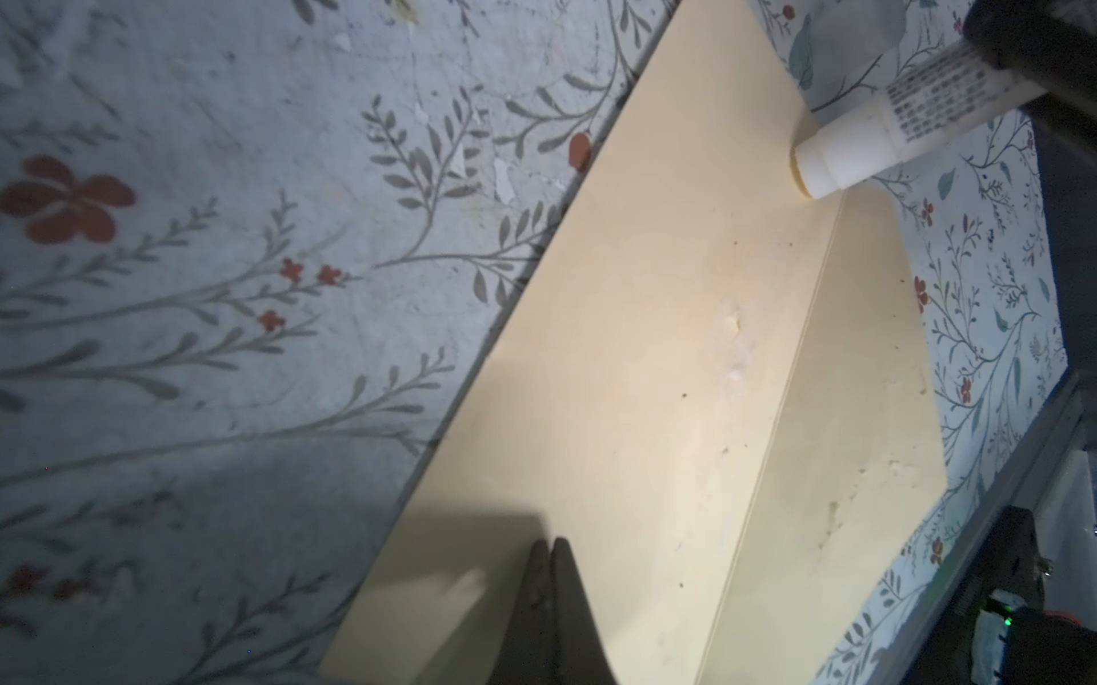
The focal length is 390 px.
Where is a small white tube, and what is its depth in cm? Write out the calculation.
Pixel: (954, 93)
Edges: (896, 81), (930, 149)
Size in the image = sqrt((930 - 896)^2 + (149 - 81)^2) = 76 px
True size ≈ 2.3 cm
Distance from the camera = focal length * true size / size in the image = 390 * 2.3 / 76 = 11.8 cm
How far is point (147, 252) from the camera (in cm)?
6.6
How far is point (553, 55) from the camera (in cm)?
10.5
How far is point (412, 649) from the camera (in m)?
0.083
